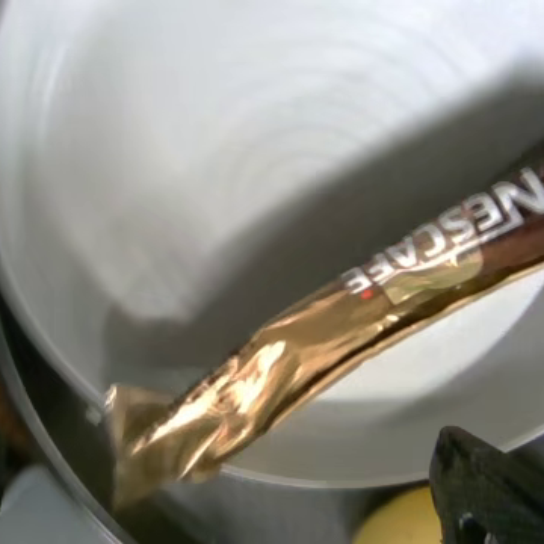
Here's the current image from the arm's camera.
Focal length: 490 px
the plate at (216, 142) from gripper fingertips: 3.2 inches
